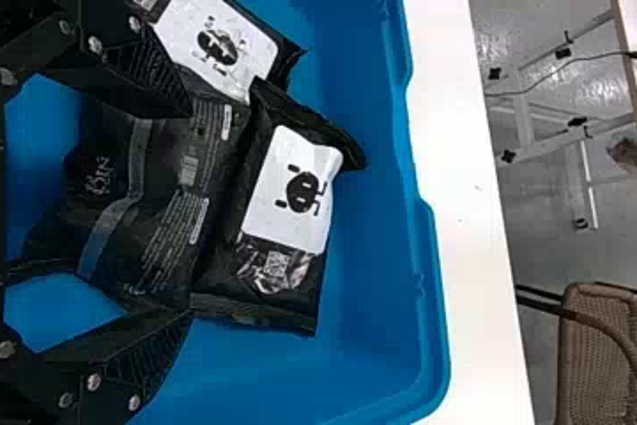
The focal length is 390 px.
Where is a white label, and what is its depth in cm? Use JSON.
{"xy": [289, 211], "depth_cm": 22.2}
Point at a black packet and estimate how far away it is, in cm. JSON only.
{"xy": [257, 285], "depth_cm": 21.9}
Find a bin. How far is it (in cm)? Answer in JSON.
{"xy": [361, 374], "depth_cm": 23.7}
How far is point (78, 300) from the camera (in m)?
0.199
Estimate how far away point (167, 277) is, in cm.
18.3
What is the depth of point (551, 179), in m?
1.871
